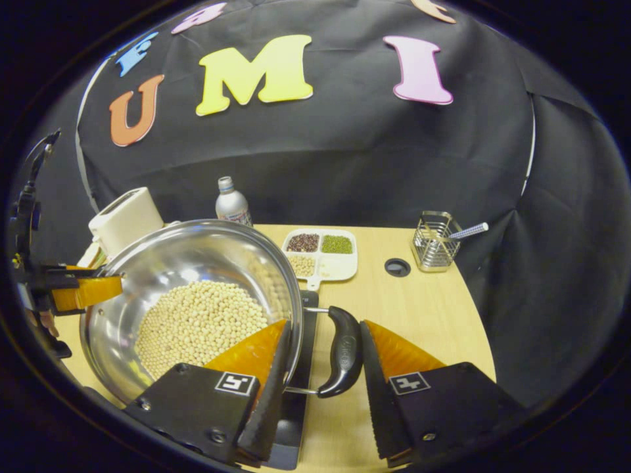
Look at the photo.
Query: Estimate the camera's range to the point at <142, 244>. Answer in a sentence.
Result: The distance between the camera and the point at <142, 244> comes out to 21.0 centimeters.
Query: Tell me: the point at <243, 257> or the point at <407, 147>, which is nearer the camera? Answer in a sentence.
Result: Of the two, the point at <243, 257> and the point at <407, 147>, the one nearest the camera is the point at <243, 257>.
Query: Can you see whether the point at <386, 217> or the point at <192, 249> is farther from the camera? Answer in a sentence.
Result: Between the point at <386, 217> and the point at <192, 249>, the greater distance from the camera belongs to the point at <386, 217>.
